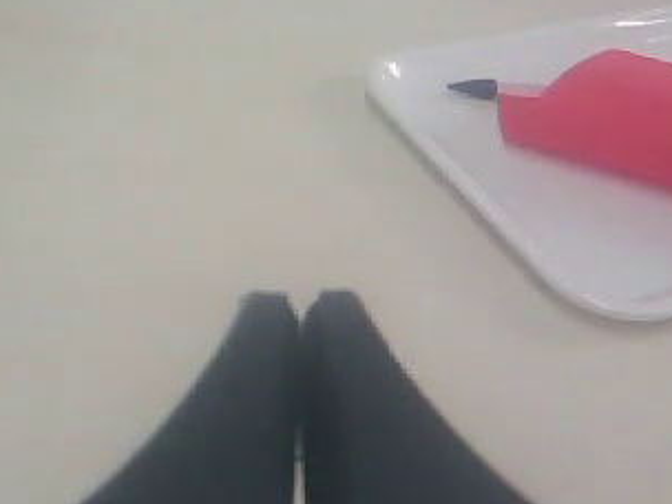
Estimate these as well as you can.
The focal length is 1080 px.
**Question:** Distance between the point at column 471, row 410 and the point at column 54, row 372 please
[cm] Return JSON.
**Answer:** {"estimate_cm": 13.6}

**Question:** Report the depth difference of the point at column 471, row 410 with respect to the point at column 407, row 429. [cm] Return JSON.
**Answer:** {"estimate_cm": 27.4}

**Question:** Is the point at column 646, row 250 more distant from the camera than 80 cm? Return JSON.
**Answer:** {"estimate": false}

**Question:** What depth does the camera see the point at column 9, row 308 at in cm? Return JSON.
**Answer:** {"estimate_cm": 38.2}

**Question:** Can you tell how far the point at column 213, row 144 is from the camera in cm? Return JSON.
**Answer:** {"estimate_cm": 46.6}

